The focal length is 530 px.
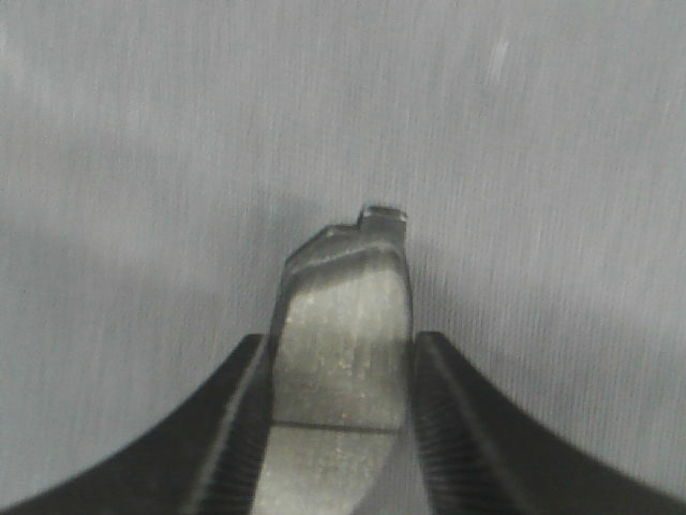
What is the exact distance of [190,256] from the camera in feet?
0.558

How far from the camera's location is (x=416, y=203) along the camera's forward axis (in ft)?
0.516

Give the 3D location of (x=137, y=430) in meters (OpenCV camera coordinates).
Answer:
(-0.070, 0.065, 0.182)

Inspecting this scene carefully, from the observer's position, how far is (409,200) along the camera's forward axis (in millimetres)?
157

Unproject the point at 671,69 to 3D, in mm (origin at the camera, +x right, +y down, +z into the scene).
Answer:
(88, -46, 143)

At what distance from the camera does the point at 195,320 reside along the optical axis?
173 millimetres

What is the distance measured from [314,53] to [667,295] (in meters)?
0.123

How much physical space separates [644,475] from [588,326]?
49mm

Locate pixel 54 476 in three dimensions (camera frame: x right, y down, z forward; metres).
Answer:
(-0.103, 0.085, 0.190)

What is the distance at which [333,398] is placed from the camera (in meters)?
0.112

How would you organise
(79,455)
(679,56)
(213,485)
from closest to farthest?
(213,485) < (679,56) < (79,455)

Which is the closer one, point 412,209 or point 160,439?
point 160,439

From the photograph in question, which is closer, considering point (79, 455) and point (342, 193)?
point (342, 193)

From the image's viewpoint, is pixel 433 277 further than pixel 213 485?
Yes

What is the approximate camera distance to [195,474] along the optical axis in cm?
6.6

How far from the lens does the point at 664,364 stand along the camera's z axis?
6.08 inches

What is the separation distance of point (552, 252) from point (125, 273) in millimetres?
133

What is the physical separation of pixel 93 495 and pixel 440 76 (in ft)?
0.427

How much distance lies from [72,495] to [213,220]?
0.364 ft

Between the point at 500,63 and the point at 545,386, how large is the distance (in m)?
0.096

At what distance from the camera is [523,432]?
78mm

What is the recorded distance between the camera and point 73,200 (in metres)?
0.173

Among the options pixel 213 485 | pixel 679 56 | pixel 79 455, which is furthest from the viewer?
pixel 79 455
